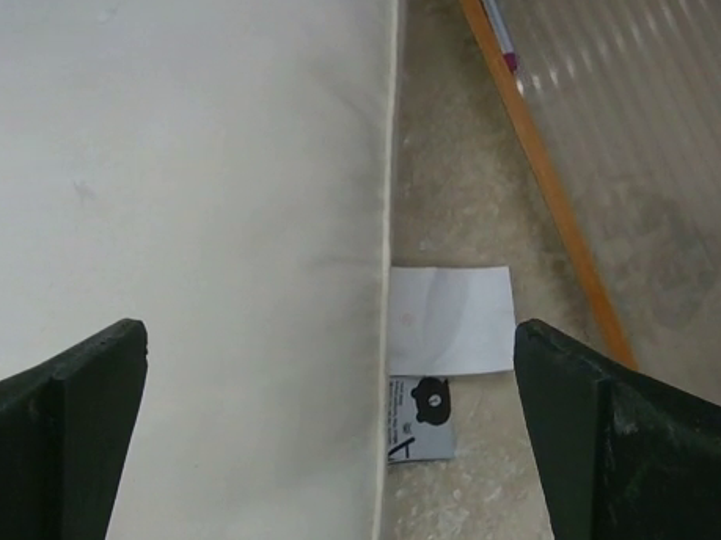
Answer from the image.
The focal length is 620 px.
**Estimate the distance from the camera to the rack at (640, 120).**
~32.9cm

**What distance is the tag at (451, 322) from the camera at?**
~29.4cm

**Who's closer to the camera, the pillow at (91, 198) or pixel (687, 225)?**
the pillow at (91, 198)

**Which object, pixel (57, 430) or pixel (286, 80), has more distance to the camera?**
pixel (286, 80)

**Is pixel (465, 479) at a shallower depth than pixel (211, 401)?**
no

**Estimate, in the real 3D scene, the distance from pixel (465, 479) to the tag at (451, 322).**
~7.4cm

**Please tell me the depth of pixel (583, 272) as seen from the camera.**
~29.0cm

